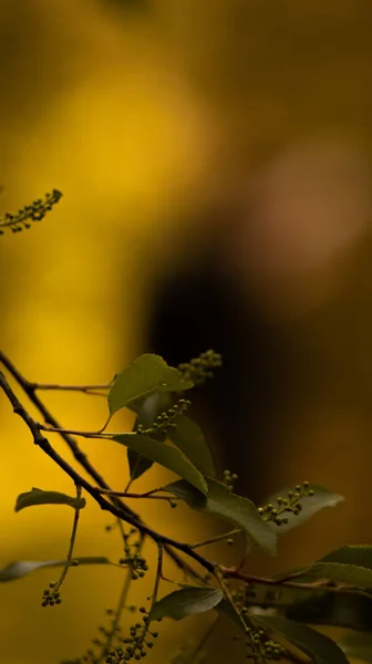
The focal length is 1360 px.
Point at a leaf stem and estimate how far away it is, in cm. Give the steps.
Location: (216, 538)
Endpoints: (190, 548), (240, 530)
Span in pixels = √((240 − 190)² + (548 − 530)²) = 53 px
Physical span ≈ 3.0 cm
Distance from the camera = focal length × physical span / span in pixels = 1360 × 3.0 / 53 = 77.0 cm
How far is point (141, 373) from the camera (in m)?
0.78
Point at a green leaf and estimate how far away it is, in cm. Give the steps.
Location: (229, 510)
Endpoints: (175, 481), (276, 539)
Span in pixels = √((276 − 175)² + (539 − 481)²) = 116 px
Physical span ≈ 6.6 cm
Distance from the camera = focal length × physical span / span in pixels = 1360 × 6.6 / 116 = 77.4 cm
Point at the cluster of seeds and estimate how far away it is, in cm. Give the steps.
Location: (286, 505)
Endpoints: (264, 519), (309, 488)
Span in pixels = √((309 − 264)² + (519 − 488)²) = 55 px
Physical span ≈ 3.2 cm
Distance from the camera = focal length × physical span / span in pixels = 1360 × 3.2 / 55 = 79.1 cm
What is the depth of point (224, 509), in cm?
77.1
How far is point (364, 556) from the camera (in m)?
0.83
